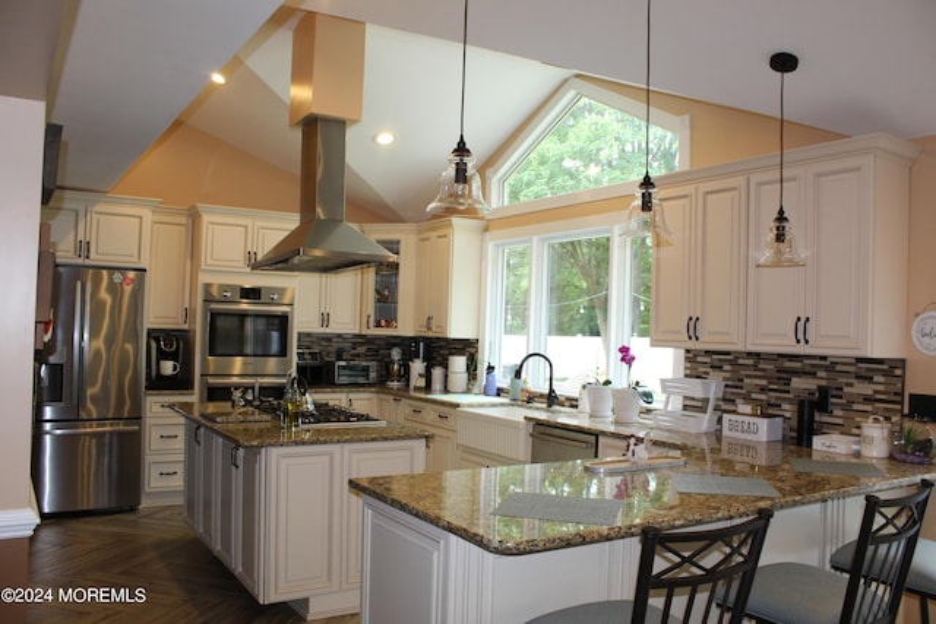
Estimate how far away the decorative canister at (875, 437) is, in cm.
324.8
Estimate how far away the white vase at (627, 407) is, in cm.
433.2
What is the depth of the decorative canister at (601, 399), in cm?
459.0
